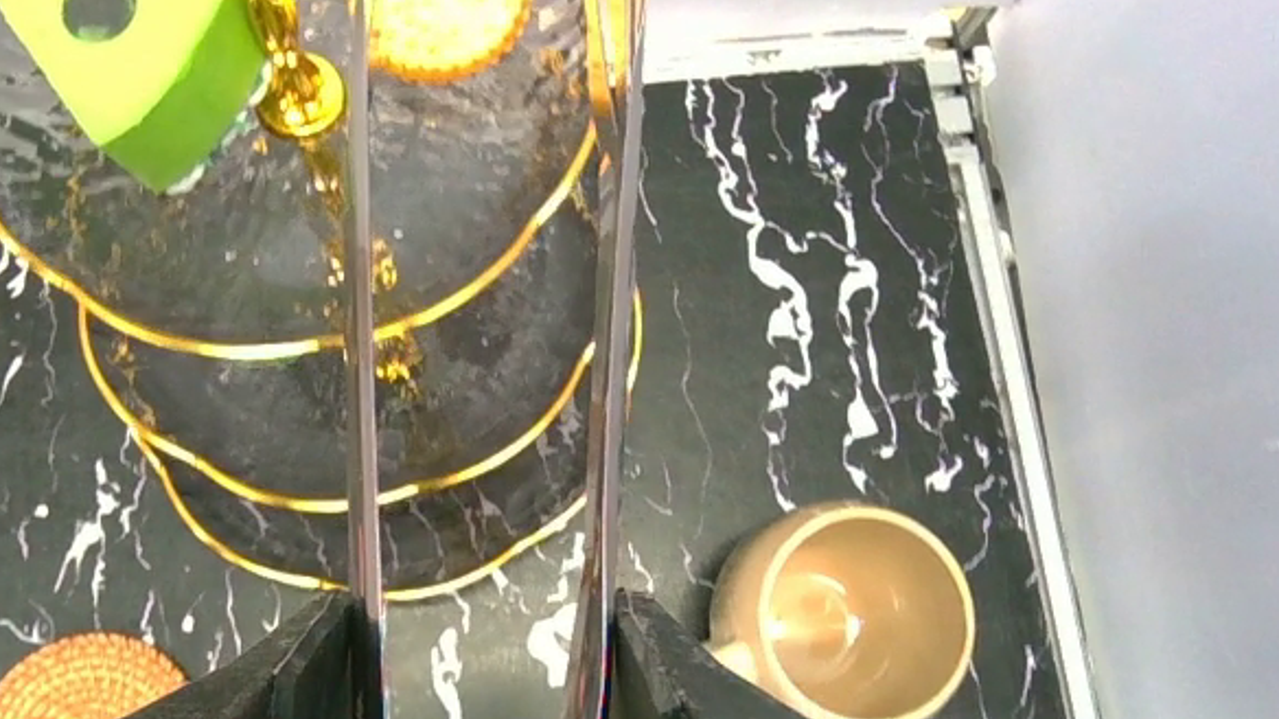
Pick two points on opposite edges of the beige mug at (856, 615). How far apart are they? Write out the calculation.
Physical span: about 9.7 cm
Endpoints: (743, 545), (960, 681)
Apparent span = sqrt((960 - 743)^2 + (681 - 545)^2) = 256 px
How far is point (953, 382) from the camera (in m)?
0.48
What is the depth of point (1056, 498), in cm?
48.3
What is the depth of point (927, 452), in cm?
47.0
